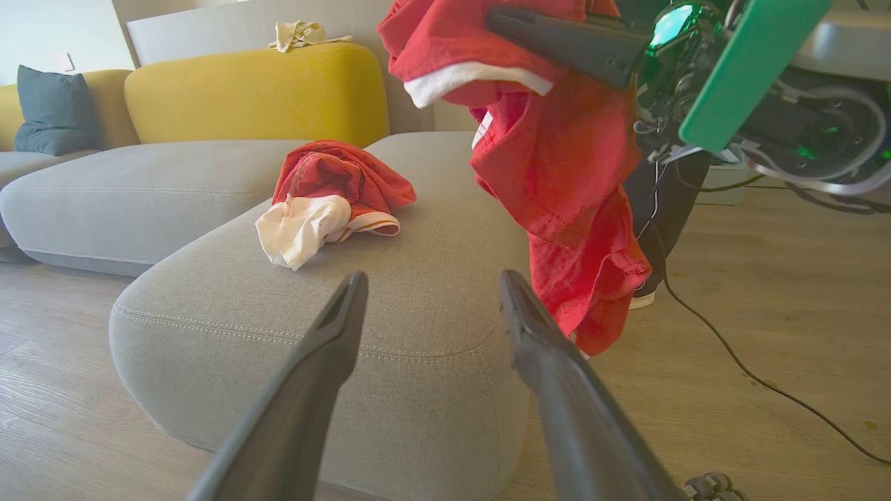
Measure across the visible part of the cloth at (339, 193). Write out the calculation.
True size ≈ 20.6 cm
Opposite edges: (255, 223), (397, 173)
Size in the image = √((397 − 255)² + (223 − 173)²) = 151 px
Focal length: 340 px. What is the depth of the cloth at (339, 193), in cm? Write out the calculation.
Distance from the camera = focal length × true size ÷ size in the image = 340 × 20.6 ÷ 151 = 46.4 cm
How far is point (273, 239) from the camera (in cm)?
42.0
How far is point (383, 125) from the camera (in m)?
1.324
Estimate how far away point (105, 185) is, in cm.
89.2
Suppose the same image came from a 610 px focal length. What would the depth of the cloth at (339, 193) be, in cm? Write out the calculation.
Distance from the camera = focal length × true size ÷ size in the image = 610 × 20.6 ÷ 151 = 83.2 cm
